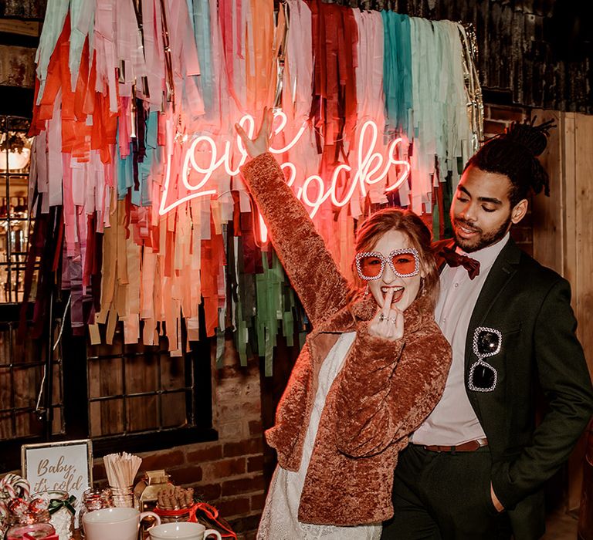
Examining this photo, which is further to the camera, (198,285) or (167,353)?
(167,353)

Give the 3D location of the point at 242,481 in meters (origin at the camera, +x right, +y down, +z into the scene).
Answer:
(-0.33, 1.30, 4.18)

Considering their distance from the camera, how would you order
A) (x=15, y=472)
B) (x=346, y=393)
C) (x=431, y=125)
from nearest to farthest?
(x=346, y=393), (x=431, y=125), (x=15, y=472)

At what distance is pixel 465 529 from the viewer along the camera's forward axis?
2.19 meters

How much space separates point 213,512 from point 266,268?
0.93 meters

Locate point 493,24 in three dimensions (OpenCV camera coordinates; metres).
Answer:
(1.00, -1.24, 3.43)

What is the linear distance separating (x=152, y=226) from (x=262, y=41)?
809 millimetres

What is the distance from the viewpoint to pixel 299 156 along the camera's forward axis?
2.65m

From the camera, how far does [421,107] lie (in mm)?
2855

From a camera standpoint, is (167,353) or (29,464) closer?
(29,464)

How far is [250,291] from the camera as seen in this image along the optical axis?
265 cm

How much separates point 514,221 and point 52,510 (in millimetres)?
1777

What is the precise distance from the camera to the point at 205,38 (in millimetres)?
2424

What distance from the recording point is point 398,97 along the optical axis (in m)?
2.83

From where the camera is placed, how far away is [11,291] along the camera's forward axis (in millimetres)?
4285

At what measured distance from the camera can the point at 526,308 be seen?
2.21 m

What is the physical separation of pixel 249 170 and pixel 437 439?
1.12 metres

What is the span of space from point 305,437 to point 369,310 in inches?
17.9

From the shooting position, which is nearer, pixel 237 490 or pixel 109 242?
pixel 109 242

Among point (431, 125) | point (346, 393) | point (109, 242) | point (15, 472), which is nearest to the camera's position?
point (346, 393)

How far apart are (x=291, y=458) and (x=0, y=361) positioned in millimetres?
3045

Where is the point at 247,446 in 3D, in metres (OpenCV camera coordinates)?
(-0.30, 1.09, 4.20)

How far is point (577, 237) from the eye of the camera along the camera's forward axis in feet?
13.2
